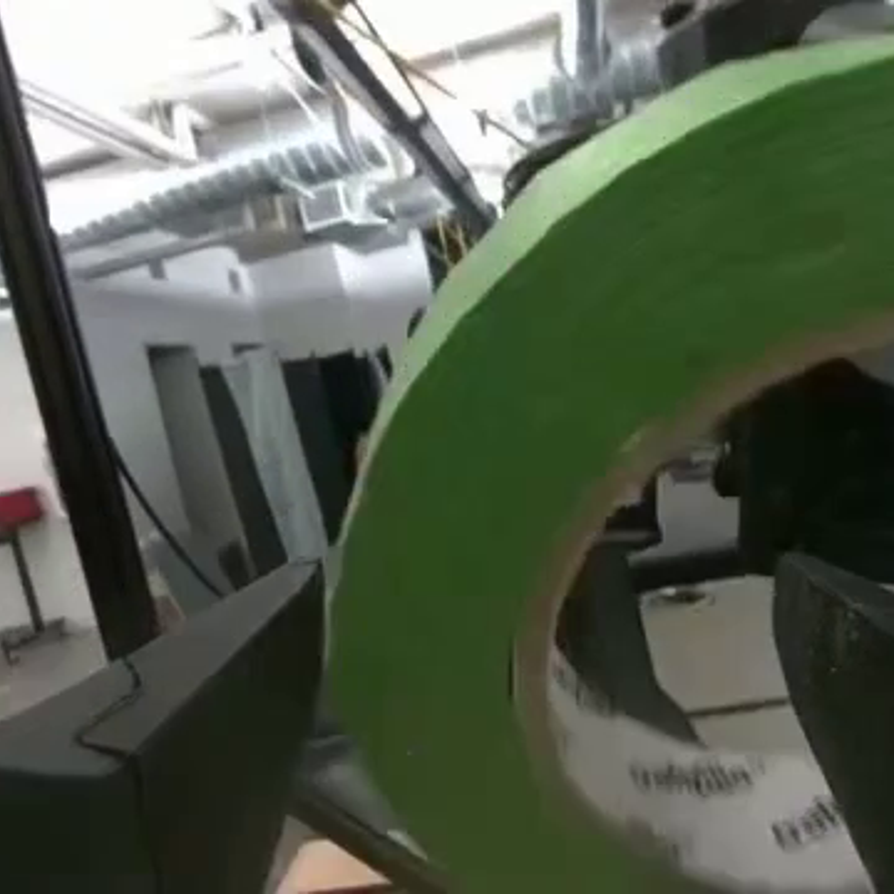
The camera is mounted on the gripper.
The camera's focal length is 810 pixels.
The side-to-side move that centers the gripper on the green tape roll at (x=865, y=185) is 2.0 centimetres right.
